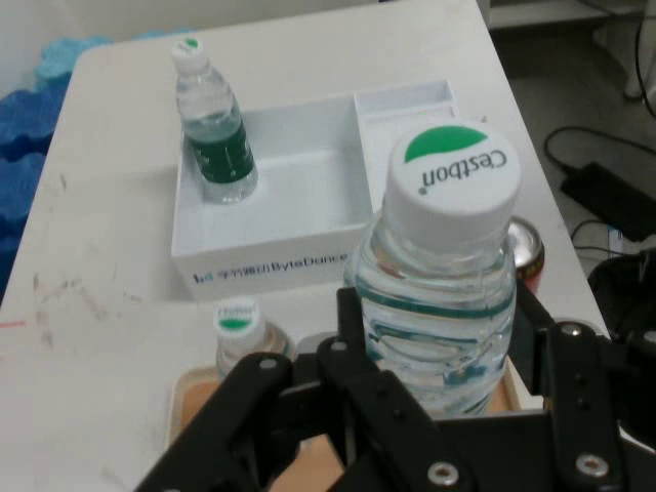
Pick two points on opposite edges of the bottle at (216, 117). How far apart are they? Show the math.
Actual size ≈ 5.8 cm
Opposite edges: (184, 129), (239, 110)
Size in the image = √((239 − 184)² + (129 − 110)²) = 58 px
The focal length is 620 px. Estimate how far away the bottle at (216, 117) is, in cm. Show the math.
Distance from the camera = focal length × actual size ÷ size in the image = 620 × 5.8 ÷ 58 = 62.0 cm
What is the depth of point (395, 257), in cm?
16.5
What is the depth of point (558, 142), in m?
1.414
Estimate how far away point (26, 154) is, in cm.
89.4
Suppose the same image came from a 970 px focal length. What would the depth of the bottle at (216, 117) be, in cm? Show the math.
Distance from the camera = focal length × actual size ÷ size in the image = 970 × 5.8 ÷ 58 = 97.0 cm
